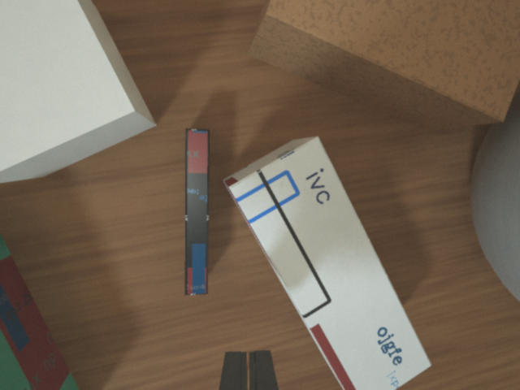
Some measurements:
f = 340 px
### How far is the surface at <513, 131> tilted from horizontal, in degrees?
80

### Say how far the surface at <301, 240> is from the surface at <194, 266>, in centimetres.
4.7

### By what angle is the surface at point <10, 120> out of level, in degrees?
0

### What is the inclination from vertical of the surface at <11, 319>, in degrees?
0

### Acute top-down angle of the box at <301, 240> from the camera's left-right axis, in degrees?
61

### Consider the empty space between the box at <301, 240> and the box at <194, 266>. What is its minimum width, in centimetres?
0.7

